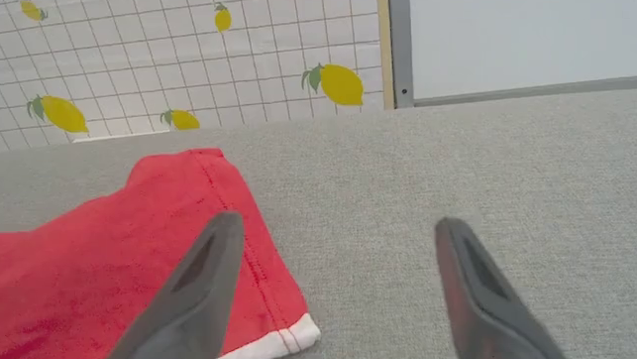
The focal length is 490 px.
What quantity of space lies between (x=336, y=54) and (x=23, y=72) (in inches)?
24.99

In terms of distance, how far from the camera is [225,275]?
3.66 inches

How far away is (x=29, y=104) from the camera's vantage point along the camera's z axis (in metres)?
1.033

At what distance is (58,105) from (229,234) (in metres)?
1.079

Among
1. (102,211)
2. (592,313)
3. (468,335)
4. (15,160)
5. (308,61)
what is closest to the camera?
(468,335)

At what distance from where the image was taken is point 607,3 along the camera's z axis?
98.0 cm

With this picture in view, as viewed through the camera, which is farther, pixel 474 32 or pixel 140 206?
pixel 474 32

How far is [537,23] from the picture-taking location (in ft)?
3.312

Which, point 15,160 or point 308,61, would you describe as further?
point 308,61

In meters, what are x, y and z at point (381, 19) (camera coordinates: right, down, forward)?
(0.117, -0.289, 0.890)

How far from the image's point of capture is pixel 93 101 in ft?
3.338

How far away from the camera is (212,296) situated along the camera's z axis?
0.087 metres

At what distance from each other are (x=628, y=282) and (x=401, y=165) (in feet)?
0.537

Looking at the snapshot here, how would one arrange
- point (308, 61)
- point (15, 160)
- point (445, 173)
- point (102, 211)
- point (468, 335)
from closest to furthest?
1. point (468, 335)
2. point (102, 211)
3. point (445, 173)
4. point (15, 160)
5. point (308, 61)

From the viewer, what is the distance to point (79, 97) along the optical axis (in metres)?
1.014

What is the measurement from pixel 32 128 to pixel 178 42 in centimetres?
40.6

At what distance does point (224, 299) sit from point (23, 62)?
108.6 cm

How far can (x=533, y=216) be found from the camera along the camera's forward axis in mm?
291

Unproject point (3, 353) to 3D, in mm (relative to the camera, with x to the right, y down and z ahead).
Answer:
(-147, 82, 228)

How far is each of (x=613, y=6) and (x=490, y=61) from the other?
0.255 metres

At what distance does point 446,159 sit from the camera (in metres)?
0.362

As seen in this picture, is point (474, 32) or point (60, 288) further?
point (474, 32)

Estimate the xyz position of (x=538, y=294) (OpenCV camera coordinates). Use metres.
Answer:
(0.109, 0.057, 0.241)
